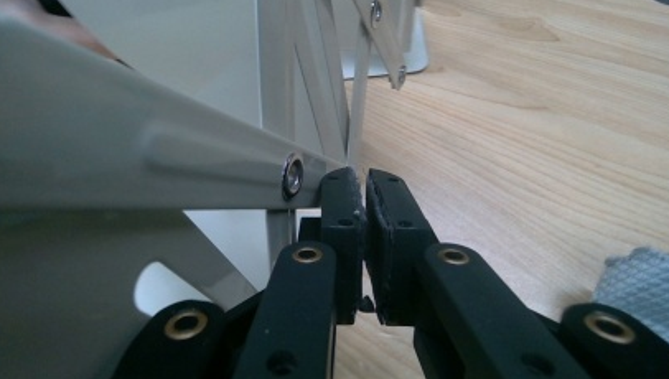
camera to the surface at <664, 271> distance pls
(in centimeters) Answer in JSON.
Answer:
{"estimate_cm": 11.0}
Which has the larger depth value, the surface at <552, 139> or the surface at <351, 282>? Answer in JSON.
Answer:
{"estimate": "surface at <552, 139>"}
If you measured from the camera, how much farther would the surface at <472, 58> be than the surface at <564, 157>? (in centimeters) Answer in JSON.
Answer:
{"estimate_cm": 4.9}
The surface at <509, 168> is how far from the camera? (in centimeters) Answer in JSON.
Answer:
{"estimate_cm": 18.2}
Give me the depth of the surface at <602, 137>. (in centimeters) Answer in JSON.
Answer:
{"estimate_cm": 18.5}
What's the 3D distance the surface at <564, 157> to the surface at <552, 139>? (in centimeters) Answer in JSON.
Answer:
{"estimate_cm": 1.2}
